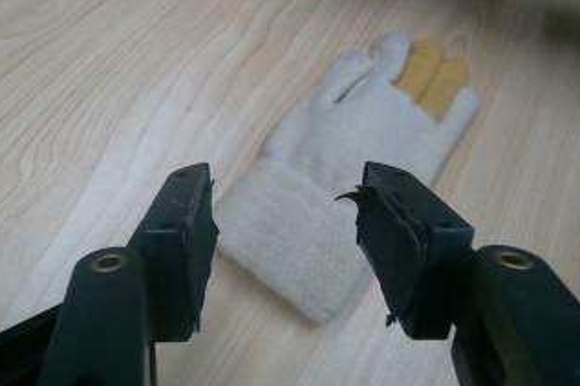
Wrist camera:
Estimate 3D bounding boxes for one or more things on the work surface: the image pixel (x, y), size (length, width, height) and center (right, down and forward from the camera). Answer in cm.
- white knit glove: [282, 220], [18.1, 8.0, 2.7], [3.7, -2.4, 21.6] cm

